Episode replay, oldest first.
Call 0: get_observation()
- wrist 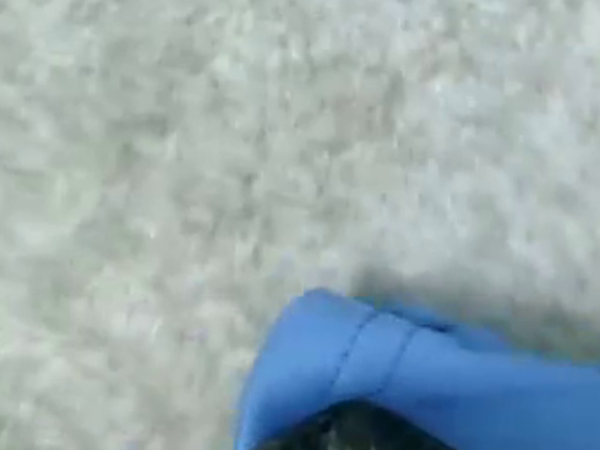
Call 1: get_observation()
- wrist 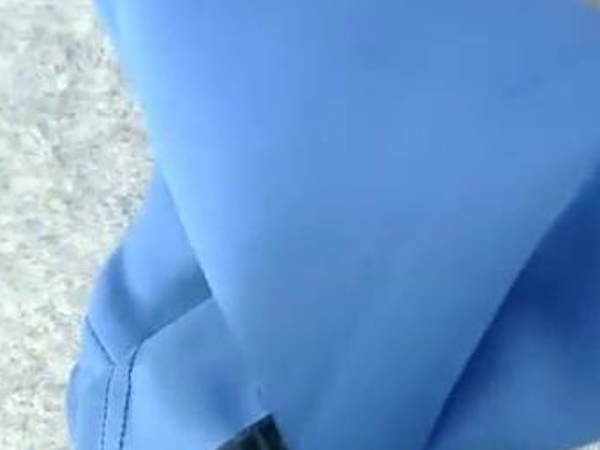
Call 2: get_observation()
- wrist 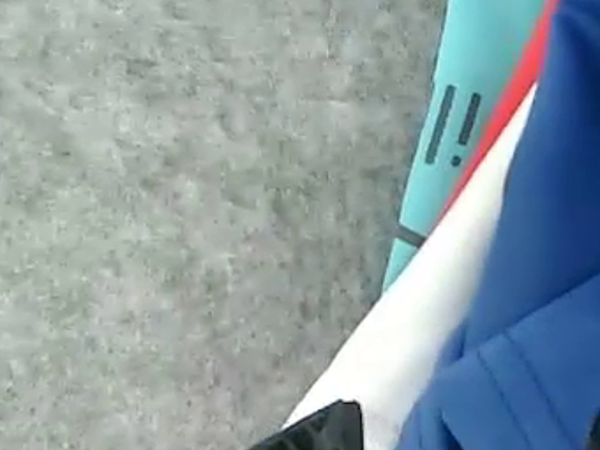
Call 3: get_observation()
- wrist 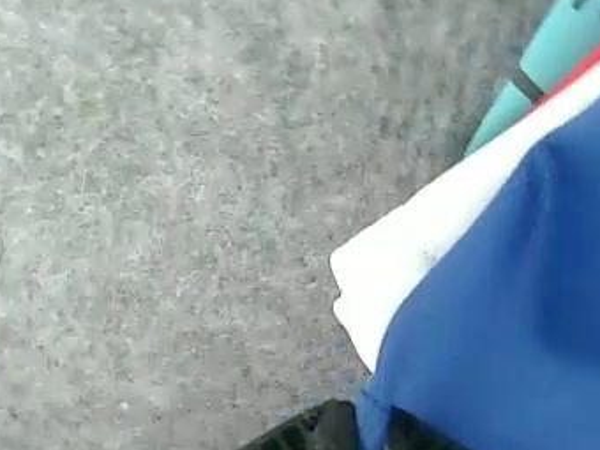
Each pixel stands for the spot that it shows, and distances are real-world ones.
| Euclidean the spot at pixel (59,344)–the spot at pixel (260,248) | 65 mm |
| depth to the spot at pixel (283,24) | 198 mm |
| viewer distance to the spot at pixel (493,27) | 191 mm |
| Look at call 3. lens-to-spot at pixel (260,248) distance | 216 mm |
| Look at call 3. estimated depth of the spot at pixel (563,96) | 142 mm |
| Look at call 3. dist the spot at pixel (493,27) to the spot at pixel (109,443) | 160 mm |
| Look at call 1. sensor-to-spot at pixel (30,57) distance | 235 mm |
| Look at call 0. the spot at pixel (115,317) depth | 133 mm |
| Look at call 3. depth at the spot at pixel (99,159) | 215 mm |
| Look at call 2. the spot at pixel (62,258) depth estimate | 221 mm |
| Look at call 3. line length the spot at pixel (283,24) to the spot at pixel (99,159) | 59 mm |
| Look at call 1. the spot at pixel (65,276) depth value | 246 mm |
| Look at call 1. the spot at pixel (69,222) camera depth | 242 mm |
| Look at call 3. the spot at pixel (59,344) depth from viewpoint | 233 mm |
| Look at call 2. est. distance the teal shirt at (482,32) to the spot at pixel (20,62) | 117 mm |
